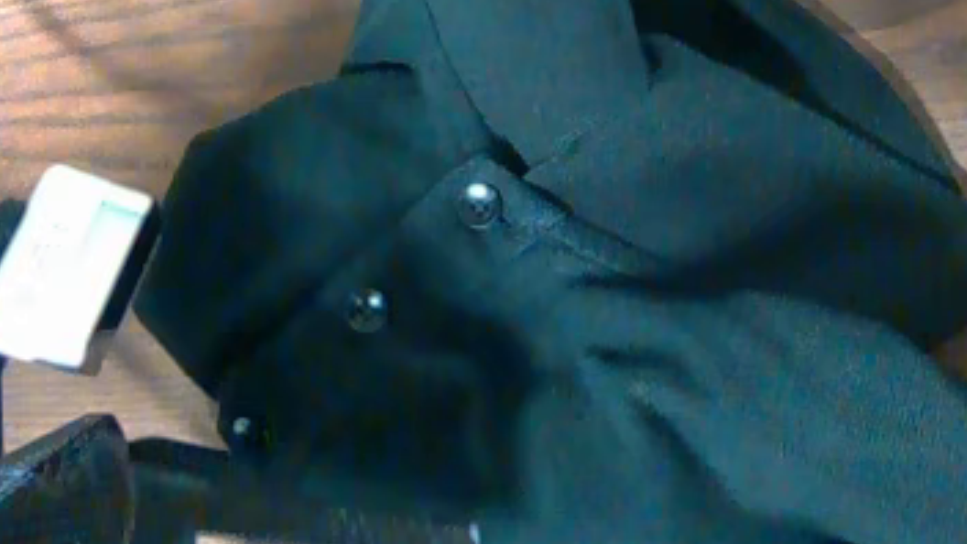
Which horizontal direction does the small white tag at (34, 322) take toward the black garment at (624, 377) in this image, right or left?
right
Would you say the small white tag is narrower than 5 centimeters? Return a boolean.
true
